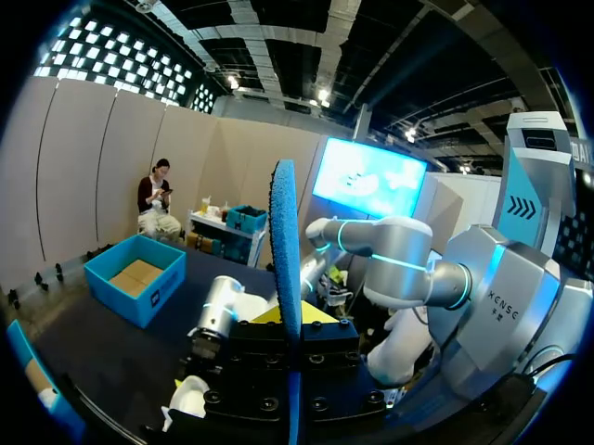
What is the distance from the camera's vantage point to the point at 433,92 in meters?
3.113

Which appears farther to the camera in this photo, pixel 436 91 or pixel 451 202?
pixel 436 91

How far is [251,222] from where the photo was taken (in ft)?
5.727

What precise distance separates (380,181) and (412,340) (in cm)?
137.6

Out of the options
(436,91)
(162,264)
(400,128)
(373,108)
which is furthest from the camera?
(400,128)

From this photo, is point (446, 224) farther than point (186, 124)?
Yes

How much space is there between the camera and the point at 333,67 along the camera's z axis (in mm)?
3690

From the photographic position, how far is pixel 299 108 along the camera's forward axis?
606.8cm

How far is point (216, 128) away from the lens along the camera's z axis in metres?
2.325

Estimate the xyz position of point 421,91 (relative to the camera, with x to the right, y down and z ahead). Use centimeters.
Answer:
(327.5, -352.2, 336.4)

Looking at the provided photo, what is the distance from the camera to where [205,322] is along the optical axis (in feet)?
1.444

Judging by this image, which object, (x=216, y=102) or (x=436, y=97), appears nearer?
(x=436, y=97)

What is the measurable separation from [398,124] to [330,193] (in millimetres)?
5782

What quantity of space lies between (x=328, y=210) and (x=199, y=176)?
6.020 feet

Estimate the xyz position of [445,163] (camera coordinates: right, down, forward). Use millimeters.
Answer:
(5613, -2368, 5451)

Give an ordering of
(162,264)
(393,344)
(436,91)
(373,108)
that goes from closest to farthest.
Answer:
(162,264)
(393,344)
(436,91)
(373,108)

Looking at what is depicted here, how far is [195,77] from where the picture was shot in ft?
14.430

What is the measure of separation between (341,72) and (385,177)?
179.54 inches

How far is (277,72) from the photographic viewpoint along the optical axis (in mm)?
4436

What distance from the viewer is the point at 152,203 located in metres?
1.782

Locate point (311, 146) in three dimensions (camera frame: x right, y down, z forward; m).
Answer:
(0.188, -0.945, 2.177)

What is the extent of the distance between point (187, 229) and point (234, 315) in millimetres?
1687

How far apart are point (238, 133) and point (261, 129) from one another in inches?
12.87
